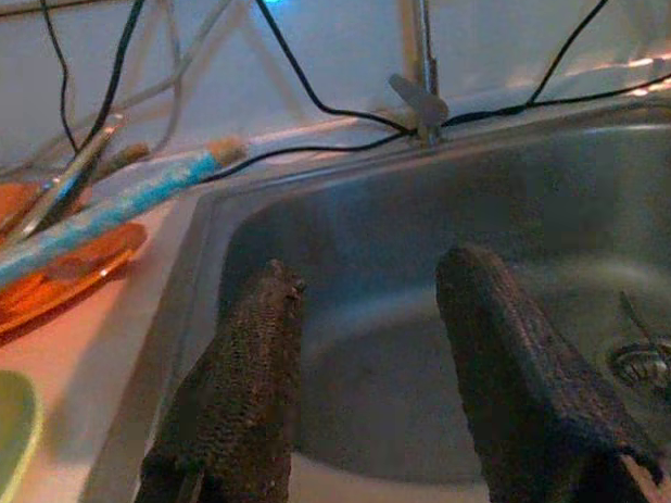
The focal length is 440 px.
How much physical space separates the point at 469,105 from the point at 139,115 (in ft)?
1.229

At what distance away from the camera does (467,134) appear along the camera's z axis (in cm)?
49.3

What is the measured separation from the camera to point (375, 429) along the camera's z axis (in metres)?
0.357

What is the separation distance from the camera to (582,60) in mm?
530

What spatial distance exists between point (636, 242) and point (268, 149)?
41.0cm

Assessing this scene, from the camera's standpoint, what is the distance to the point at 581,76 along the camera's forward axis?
53.5 centimetres

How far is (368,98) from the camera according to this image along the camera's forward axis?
494mm

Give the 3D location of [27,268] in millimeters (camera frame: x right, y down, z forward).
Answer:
(-90, 5, 129)

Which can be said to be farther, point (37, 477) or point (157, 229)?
point (157, 229)

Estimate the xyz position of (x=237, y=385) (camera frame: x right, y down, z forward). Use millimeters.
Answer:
(-14, 20, 65)

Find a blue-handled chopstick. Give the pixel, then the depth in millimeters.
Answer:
(108, 210), 131 millimeters

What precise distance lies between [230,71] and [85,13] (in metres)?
0.139

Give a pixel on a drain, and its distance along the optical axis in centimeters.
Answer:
(644,364), 39.8 centimeters

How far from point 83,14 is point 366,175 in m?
0.307

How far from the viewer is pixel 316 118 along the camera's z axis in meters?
0.500

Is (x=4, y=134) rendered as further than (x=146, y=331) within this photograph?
Yes

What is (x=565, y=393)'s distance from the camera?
0.059m

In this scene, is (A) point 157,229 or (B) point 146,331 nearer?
(B) point 146,331

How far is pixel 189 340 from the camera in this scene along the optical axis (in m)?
0.223
